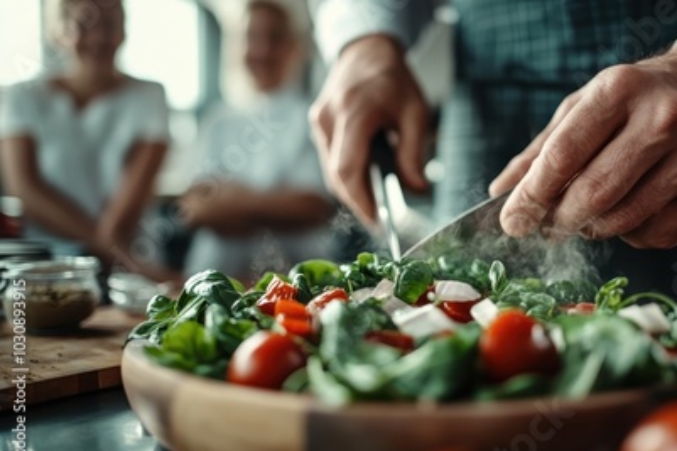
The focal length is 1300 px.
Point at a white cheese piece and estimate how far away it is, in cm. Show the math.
Position in the image: (422, 321)
Opposite edges: (394, 320), (456, 323)
Apparent span = √((456 - 394)² + (323 - 320)²) = 62 px
Real span ≈ 3.0 cm
Distance from the camera = focal length × real span / apparent span = 1300 × 3.0 / 62 = 62.9 cm
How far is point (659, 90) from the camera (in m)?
0.741
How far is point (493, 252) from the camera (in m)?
0.813
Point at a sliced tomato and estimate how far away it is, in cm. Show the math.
Position in the image: (265, 360)
Opposite edges: (227, 372), (301, 348)
Apparent span = √((301 - 227)² + (372 - 348)²) = 78 px
Real span ≈ 3.5 cm
Distance from the camera = focal length × real span / apparent span = 1300 × 3.5 / 78 = 58.3 cm
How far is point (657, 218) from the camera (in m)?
0.796
